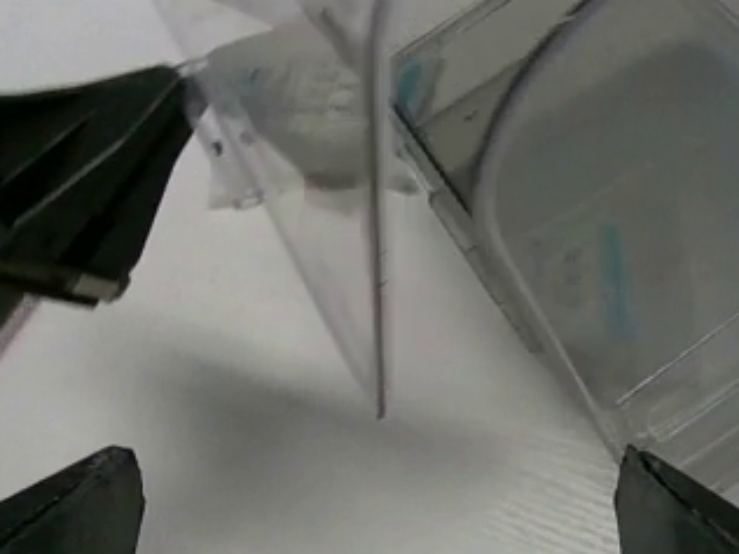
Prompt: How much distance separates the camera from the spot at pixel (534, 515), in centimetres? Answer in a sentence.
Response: The estimated depth of the spot at pixel (534, 515) from the camera is 44.5 cm.

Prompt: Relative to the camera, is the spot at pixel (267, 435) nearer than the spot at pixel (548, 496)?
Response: No.

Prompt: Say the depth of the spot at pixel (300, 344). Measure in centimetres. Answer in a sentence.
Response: The z-distance from the camera to the spot at pixel (300, 344) is 55.3 cm.

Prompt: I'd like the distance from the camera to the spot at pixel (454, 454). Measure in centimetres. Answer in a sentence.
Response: The depth of the spot at pixel (454, 454) is 47.9 cm.

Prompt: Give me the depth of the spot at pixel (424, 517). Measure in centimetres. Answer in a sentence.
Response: The distance between the lens and the spot at pixel (424, 517) is 46.9 cm.

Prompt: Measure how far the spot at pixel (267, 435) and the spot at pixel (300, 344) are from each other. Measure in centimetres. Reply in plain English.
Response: Straight-line distance, the spot at pixel (267, 435) to the spot at pixel (300, 344): 5.9 cm.

